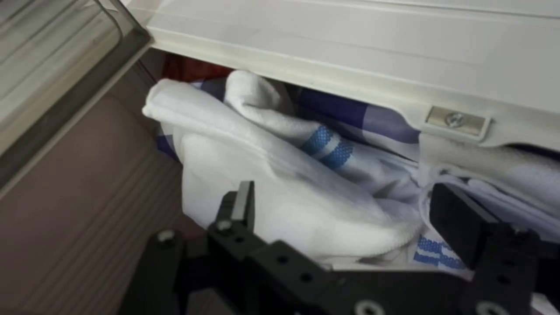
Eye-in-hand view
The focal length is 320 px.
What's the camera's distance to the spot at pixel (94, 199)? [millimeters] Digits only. 262
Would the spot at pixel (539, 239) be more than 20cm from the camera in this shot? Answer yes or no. no
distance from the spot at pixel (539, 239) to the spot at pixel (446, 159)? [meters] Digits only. 0.043
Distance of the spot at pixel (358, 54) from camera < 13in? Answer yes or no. yes
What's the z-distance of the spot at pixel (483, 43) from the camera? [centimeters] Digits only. 12.1
